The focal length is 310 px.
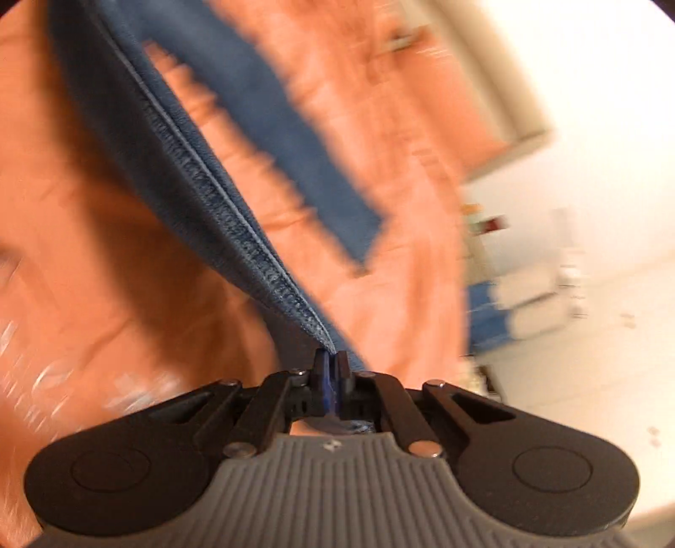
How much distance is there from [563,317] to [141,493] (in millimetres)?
2094

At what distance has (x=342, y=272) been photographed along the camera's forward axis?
495 mm

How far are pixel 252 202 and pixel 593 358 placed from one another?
2139mm

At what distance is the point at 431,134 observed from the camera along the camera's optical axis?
3.719 ft

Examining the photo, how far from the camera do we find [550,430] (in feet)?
0.177

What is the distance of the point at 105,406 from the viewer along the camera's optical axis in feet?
0.602

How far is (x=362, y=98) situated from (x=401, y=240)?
1.477 feet

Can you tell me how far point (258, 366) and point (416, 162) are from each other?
86.6 centimetres

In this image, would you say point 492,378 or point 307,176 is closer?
point 307,176

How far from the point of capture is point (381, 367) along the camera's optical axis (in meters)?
0.465

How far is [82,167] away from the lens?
209 millimetres

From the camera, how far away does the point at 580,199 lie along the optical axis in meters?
1.445

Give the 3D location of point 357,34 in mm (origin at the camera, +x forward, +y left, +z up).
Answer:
(869, -81, 906)

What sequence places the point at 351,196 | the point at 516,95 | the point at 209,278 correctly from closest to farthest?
the point at 209,278 < the point at 351,196 < the point at 516,95

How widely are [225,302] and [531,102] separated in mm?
1653

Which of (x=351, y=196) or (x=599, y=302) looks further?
(x=599, y=302)

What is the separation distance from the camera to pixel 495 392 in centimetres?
174.3

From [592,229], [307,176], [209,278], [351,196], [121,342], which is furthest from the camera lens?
[592,229]

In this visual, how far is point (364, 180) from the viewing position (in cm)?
61.6

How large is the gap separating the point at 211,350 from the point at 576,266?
6.117ft

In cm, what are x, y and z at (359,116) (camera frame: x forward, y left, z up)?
(70.9, -6.0, 42.4)

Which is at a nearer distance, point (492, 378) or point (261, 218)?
point (261, 218)

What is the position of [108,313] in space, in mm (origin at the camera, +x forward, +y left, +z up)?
(212, 191, -25)
